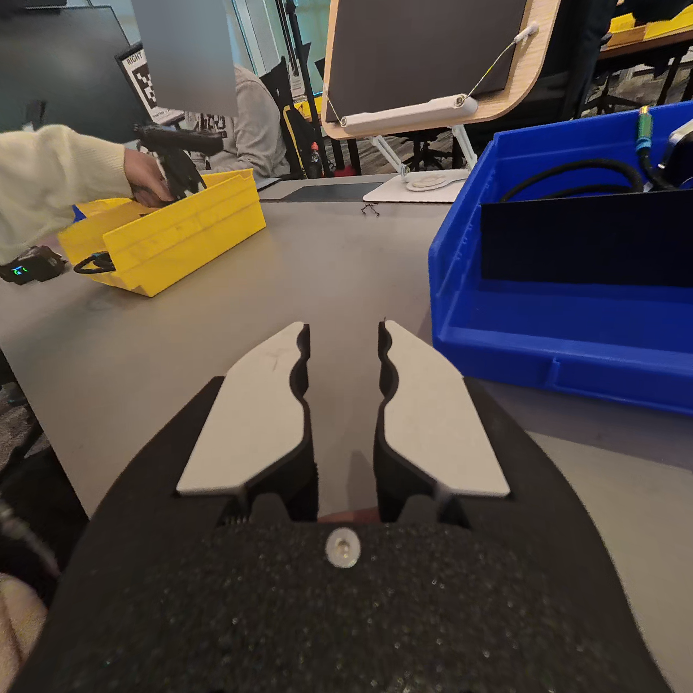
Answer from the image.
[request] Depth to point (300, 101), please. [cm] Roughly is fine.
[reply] 254 centimetres
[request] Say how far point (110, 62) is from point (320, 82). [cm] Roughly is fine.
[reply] 332 centimetres
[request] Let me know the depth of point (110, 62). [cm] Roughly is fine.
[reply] 279 centimetres
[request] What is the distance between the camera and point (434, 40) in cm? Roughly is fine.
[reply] 38 centimetres
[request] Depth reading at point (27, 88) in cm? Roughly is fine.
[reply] 248 centimetres
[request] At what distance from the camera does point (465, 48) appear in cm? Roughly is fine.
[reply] 36 centimetres
